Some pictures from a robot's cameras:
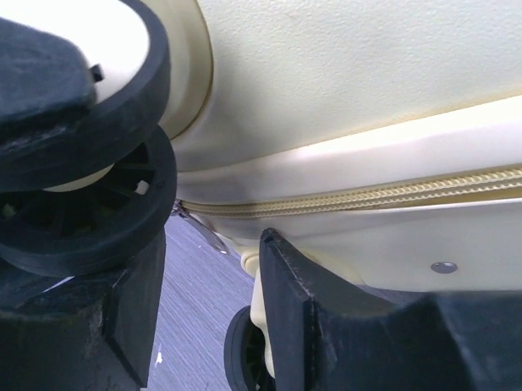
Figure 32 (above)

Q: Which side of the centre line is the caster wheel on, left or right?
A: left
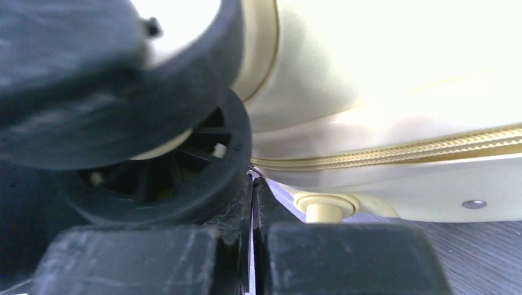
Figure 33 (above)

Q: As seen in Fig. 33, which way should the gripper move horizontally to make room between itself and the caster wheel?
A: right
